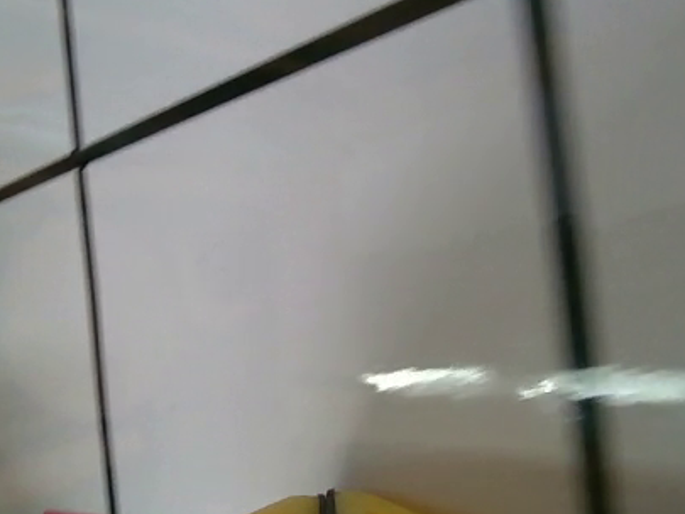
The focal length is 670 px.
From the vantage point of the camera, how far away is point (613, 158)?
2.84 inches

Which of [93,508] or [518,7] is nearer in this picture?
[518,7]

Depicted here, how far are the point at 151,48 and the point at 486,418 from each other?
0.089 meters

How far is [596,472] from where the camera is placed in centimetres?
7.3

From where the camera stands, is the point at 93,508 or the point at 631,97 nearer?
the point at 631,97

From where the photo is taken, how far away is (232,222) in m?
0.110

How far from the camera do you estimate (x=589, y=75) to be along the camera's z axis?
0.074 meters

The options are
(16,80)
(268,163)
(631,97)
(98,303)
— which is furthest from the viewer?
(16,80)

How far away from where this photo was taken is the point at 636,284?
0.071m

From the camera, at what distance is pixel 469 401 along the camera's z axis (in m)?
0.083

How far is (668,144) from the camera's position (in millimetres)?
69

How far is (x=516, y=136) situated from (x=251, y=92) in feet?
0.151

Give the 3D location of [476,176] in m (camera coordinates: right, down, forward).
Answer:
(0.016, -0.010, 0.082)

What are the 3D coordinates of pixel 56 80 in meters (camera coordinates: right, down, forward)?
(-0.063, -0.039, 0.145)

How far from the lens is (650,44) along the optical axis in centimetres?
7.0

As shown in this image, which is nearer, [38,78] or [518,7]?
[518,7]

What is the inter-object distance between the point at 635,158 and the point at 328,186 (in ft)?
0.136

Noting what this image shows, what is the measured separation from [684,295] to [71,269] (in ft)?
0.390

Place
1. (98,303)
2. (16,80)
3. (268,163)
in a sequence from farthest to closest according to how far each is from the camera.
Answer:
(16,80) → (98,303) → (268,163)

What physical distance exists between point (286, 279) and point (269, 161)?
19mm

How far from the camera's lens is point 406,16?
8.8 cm

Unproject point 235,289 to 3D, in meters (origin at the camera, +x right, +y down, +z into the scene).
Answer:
(-0.018, 0.005, 0.109)

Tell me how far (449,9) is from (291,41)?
2.7 centimetres
